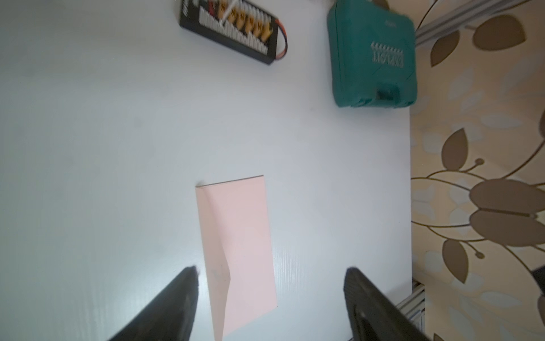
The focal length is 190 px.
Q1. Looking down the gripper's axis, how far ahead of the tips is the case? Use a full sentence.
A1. Ignoring sideways offset, the case is ahead of the fingertips along the tool axis by 36.9 cm.

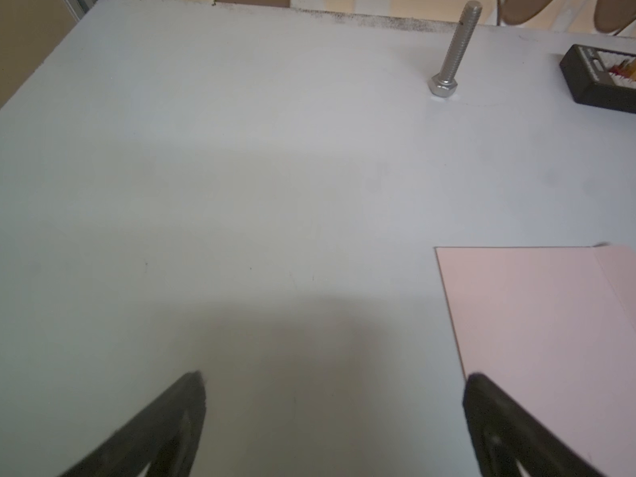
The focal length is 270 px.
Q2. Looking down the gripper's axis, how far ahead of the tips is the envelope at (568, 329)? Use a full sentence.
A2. Ignoring sideways offset, the envelope at (568, 329) is ahead of the fingertips along the tool axis by 5.2 cm.

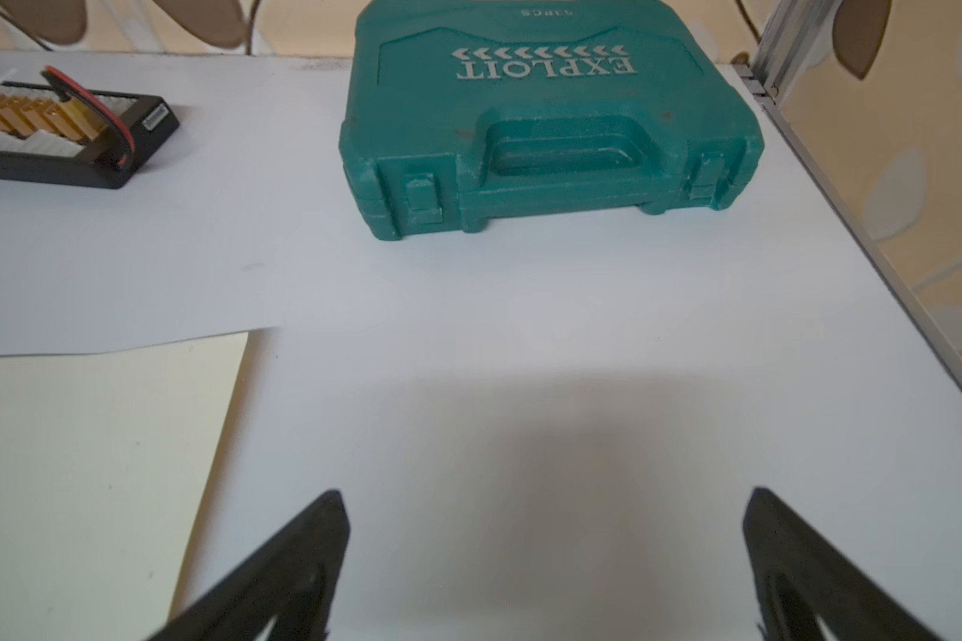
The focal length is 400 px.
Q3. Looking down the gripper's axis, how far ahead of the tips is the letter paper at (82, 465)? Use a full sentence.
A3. Ignoring sideways offset, the letter paper at (82, 465) is ahead of the fingertips along the tool axis by 4.9 cm.

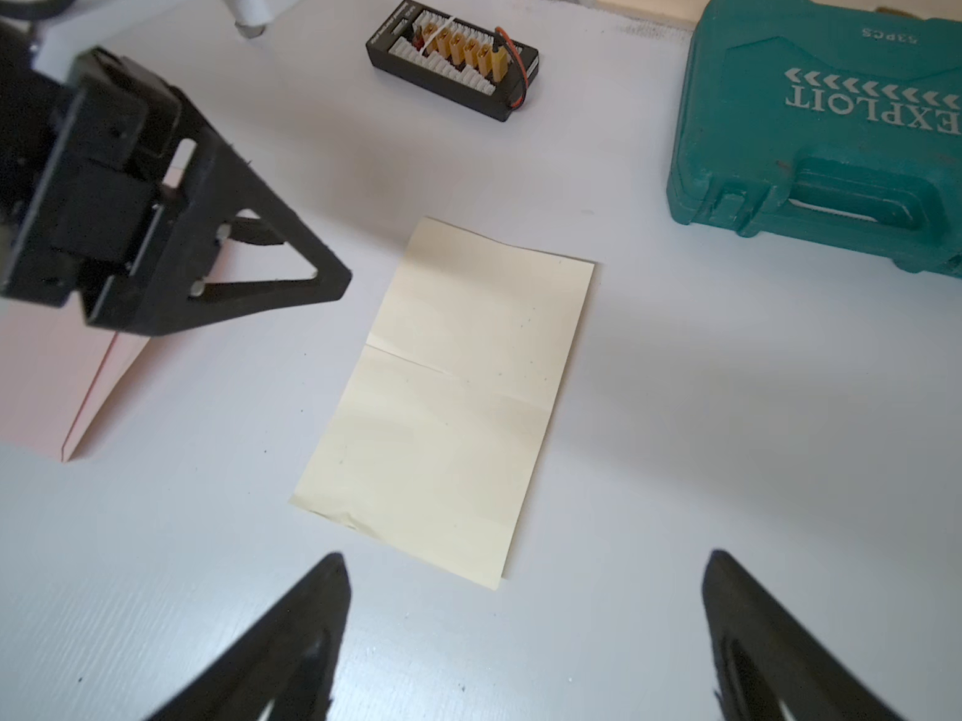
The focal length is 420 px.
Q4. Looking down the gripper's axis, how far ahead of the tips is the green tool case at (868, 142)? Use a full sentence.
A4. Ignoring sideways offset, the green tool case is ahead of the fingertips along the tool axis by 24.2 cm.

